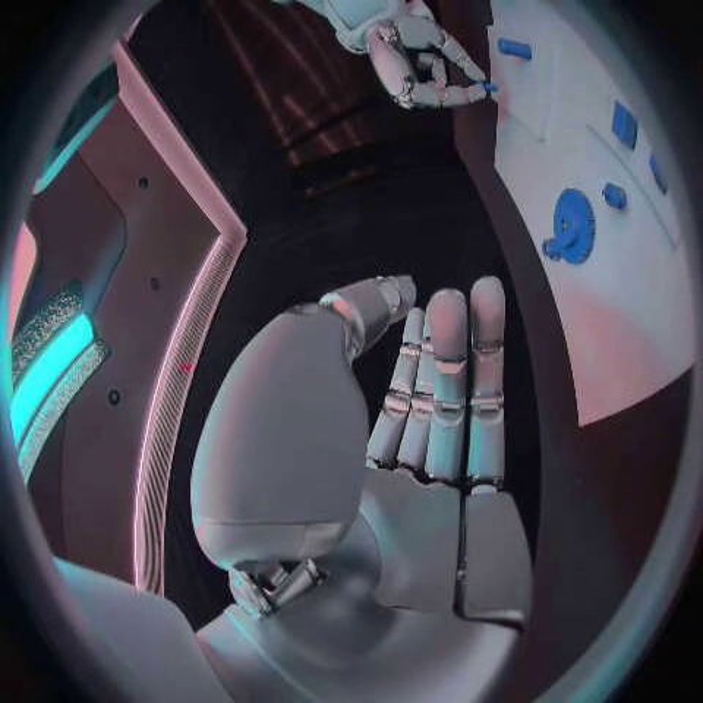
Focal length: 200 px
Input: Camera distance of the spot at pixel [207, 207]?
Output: about 1.27 m
